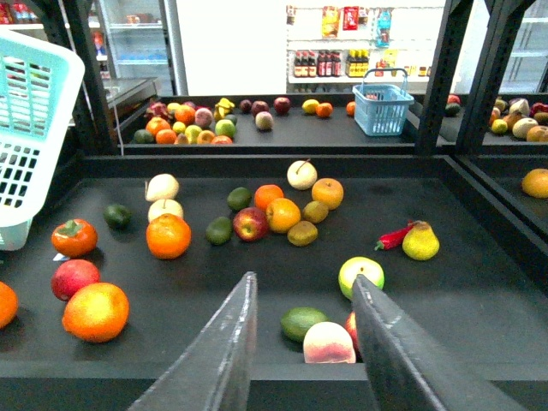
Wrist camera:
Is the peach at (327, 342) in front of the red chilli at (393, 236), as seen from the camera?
yes
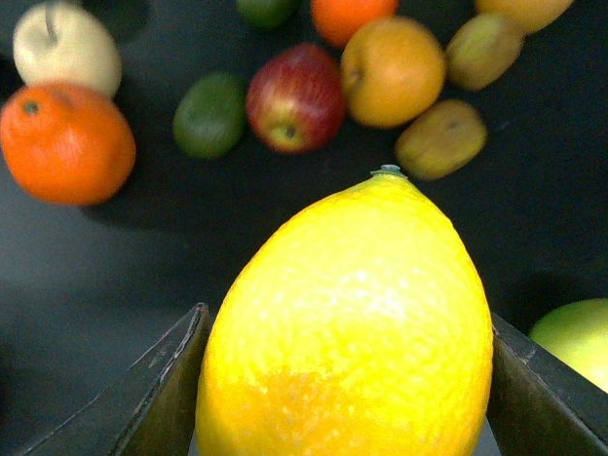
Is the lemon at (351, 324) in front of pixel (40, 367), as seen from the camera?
yes
